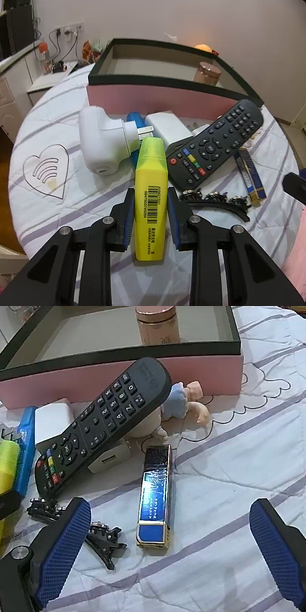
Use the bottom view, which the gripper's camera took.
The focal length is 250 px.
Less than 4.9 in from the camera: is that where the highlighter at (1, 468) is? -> No.
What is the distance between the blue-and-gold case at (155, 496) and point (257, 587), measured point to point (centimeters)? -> About 9.4 cm.
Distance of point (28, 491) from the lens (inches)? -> About 8.4 in.
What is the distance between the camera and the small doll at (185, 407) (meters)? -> About 0.203 m.
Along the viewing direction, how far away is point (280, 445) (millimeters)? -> About 188 mm.
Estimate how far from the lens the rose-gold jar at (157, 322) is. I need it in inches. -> About 9.4 in.
